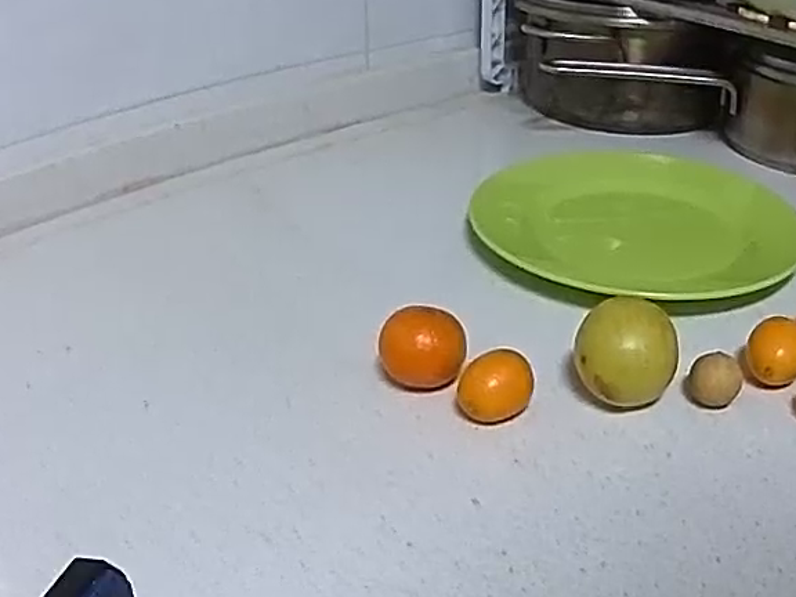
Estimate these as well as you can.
Input: I need to know which is nearer the camera, the fruits or the green plate.
Output: fruits
Input: Find the depth of the white worktop. (in m) Leave out the unit.
Output: 0.346
Input: Is one of the fruits's width under 0.11 m?
Output: Yes.
